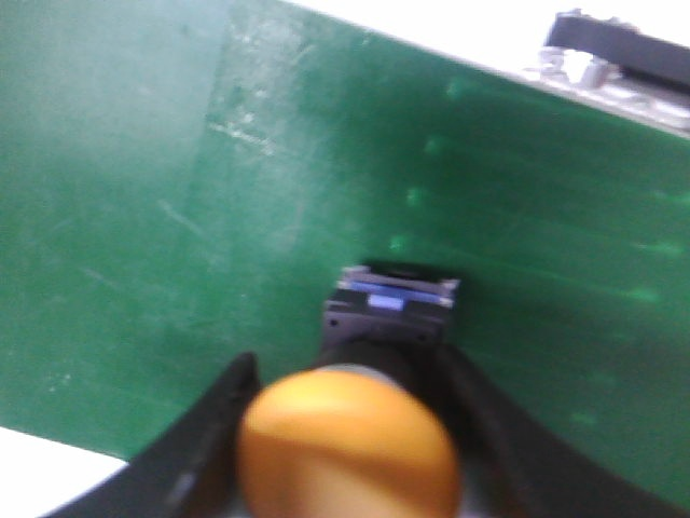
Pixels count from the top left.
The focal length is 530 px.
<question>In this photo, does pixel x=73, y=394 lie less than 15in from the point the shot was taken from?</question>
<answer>Yes</answer>
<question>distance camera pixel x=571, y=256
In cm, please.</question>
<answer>15.4cm</answer>
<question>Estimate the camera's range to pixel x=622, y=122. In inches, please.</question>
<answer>5.6in</answer>
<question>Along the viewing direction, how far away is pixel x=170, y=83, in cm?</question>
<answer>14.4cm</answer>
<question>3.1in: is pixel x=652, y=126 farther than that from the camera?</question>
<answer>Yes</answer>
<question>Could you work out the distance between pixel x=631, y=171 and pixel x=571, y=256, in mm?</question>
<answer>28mm</answer>
